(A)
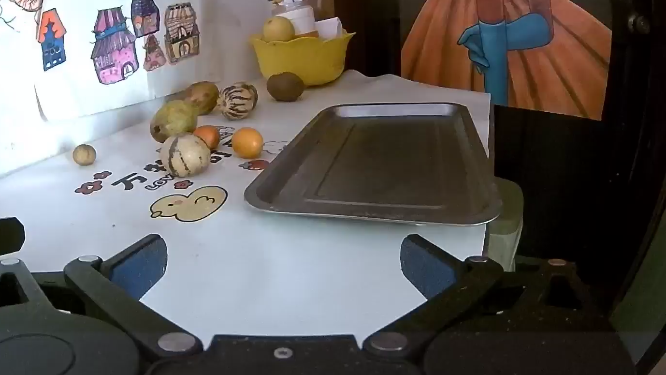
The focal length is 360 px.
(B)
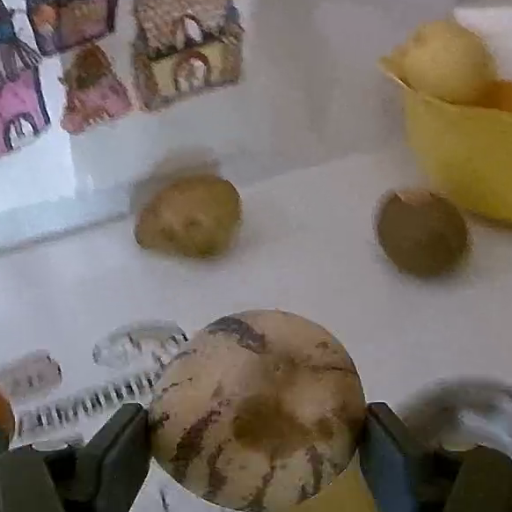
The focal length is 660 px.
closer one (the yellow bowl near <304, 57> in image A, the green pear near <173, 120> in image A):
the green pear
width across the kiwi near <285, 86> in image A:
6.4 cm
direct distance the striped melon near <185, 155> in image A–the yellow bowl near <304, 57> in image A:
35.8 cm
